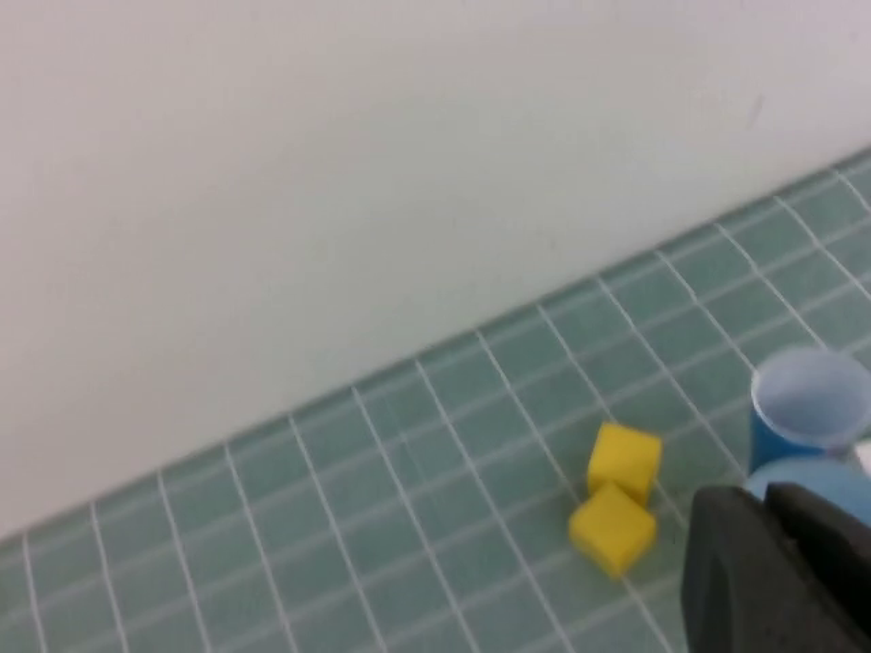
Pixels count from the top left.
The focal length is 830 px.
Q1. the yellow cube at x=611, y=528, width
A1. The yellow cube at x=611, y=528: about 4.4cm.

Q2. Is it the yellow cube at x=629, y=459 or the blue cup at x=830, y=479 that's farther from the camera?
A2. The more distant is the yellow cube.

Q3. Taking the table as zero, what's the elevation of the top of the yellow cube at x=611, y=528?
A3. Its top is 3.6cm up.

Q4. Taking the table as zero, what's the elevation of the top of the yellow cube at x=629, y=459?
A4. It reaches 3.7cm.

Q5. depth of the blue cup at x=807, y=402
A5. The depth is 42.8cm.

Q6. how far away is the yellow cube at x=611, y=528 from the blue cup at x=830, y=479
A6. Just about 12.4cm.

